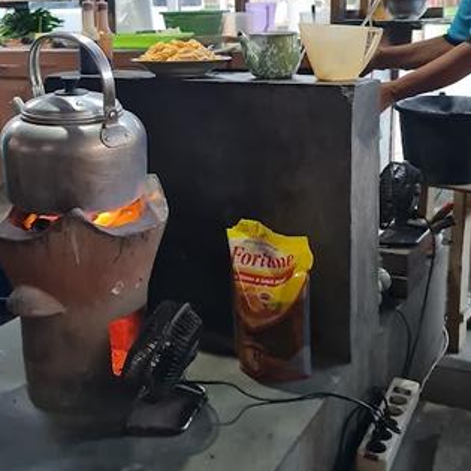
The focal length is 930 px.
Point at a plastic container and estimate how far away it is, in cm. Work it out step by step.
Location: (340, 50)
Edges: (305, 51), (376, 50)
Apparent span = √((376 − 305)² + (51 − 50)²) = 71 px
Actual span ≈ 14.7 cm
Depth = focal length × actual span ÷ apparent span = 930 × 14.7 ÷ 71 = 192.5 cm
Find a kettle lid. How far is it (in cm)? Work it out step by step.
Location: (66, 105)
Edges: (21, 111), (118, 105)
Apparent span = √((118 − 21)² + (111 − 105)²) = 97 px
Actual span ≈ 18.3 cm
Depth = focal length × actual span ÷ apparent span = 930 × 18.3 ÷ 97 = 175.5 cm
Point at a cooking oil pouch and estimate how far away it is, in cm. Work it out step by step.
Location: (271, 302)
Edges: (260, 223), (280, 382)
Apparent span = √((280 − 260)² + (382 − 223)²) = 160 px
Actual span ≈ 32.7 cm
Depth = focal length × actual span ÷ apparent span = 930 × 32.7 ÷ 160 = 190.1 cm
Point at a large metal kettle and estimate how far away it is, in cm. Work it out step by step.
Location: (72, 144)
Edges: (63, 32), (77, 207)
Apparent span = √((77 − 63)² + (207 − 32)²) = 176 px
Actual span ≈ 32.3 cm
Depth = focal length × actual span ÷ apparent span = 930 × 32.3 ÷ 176 = 170.7 cm
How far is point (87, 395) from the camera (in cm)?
182.4
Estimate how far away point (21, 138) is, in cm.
172.0
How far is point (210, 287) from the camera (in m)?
2.190
